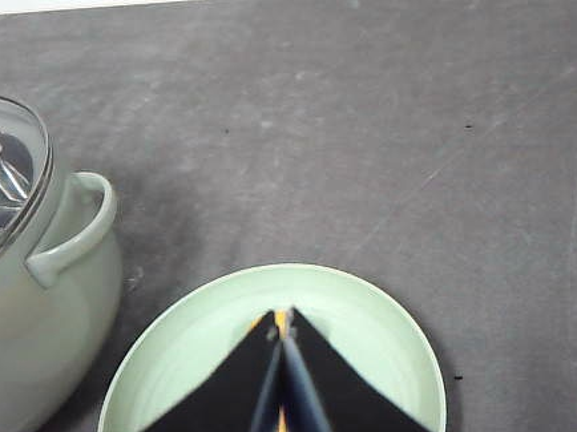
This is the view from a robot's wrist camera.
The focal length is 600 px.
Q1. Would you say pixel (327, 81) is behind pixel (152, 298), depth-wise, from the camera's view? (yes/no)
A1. yes

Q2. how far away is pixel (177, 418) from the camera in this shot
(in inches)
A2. Pixel (177, 418) sits about 3.3in away.

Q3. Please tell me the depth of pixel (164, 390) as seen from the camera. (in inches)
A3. 15.1in or so.

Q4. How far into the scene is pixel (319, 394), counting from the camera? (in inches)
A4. I'd say 3.6in.

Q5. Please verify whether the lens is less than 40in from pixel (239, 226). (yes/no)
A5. yes

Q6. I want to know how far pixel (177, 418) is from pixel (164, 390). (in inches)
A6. ~12.4in

